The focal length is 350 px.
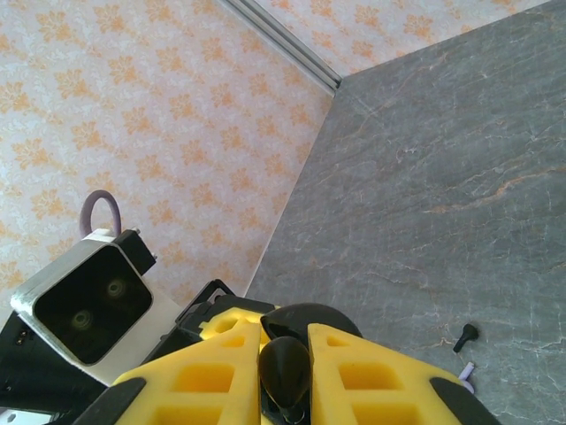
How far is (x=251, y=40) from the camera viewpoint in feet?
2.549

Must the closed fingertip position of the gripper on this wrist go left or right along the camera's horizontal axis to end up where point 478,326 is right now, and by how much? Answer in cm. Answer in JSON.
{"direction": "right", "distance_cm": 19.5}

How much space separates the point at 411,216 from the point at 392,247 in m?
0.051

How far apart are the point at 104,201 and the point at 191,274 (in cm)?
23.5

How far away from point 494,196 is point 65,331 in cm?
42.3

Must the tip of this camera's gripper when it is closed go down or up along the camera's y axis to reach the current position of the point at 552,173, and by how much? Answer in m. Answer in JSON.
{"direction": "up", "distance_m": 0.072}

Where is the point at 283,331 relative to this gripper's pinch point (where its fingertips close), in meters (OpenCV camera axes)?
(-0.001, 0.008, 0.028)

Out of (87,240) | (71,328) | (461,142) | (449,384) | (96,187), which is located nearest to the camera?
(449,384)

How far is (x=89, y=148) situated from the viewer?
2.119 ft

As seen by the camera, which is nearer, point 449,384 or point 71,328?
point 449,384

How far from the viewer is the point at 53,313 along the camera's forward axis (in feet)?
0.447

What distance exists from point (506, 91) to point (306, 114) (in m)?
0.491

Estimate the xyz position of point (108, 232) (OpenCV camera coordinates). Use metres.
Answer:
(-0.098, 0.012, 0.188)

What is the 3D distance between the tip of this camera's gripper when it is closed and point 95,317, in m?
0.101

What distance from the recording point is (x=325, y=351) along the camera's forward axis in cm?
7.3

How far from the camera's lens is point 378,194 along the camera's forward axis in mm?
552

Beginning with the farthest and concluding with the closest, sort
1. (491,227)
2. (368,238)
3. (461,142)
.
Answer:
(368,238), (461,142), (491,227)

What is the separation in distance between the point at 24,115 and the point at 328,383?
730mm

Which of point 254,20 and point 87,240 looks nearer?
point 87,240

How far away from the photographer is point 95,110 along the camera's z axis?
2.115 feet

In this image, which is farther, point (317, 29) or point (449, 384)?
point (317, 29)

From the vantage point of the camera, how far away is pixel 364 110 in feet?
2.264

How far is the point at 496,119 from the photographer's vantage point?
1.434 ft

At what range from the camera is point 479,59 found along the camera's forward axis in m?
0.504

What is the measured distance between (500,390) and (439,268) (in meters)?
0.137

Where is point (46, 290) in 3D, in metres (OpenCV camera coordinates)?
(-0.094, 0.032, 0.134)

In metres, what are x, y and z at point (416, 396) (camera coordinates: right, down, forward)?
(0.022, 0.031, 0.058)
